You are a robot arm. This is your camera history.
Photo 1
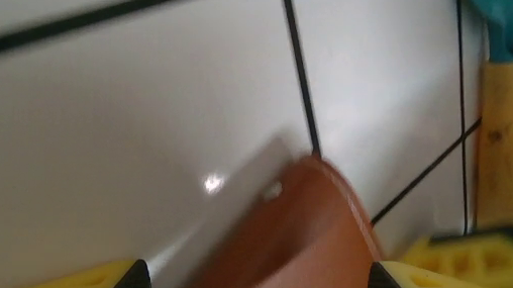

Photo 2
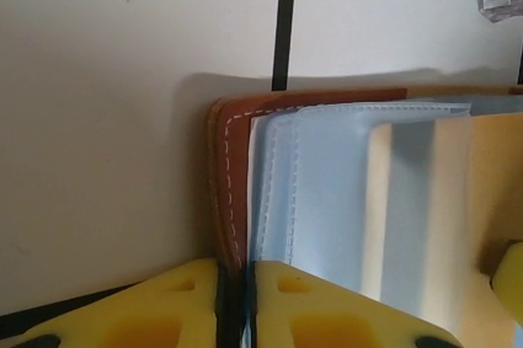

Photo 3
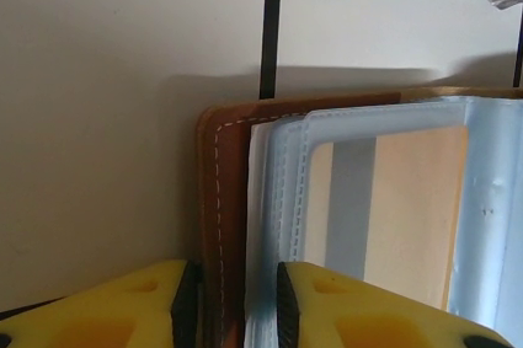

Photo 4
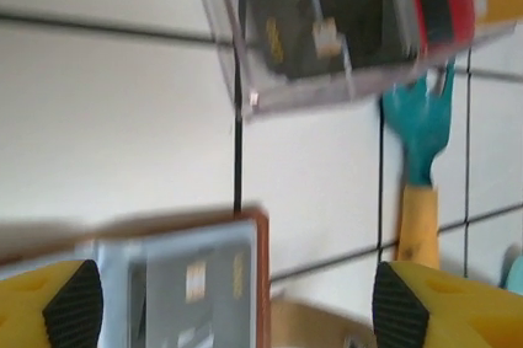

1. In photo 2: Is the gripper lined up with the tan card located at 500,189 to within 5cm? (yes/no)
No
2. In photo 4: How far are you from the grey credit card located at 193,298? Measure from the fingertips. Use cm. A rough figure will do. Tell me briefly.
Close to 8cm.
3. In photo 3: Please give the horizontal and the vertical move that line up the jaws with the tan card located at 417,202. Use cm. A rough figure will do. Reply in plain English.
4cm to the right and 0cm up in the gripper's own frame.
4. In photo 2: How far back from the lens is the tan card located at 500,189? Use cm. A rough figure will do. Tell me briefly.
Looks like 13cm.
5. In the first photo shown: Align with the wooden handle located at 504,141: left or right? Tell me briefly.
Hmm, right.
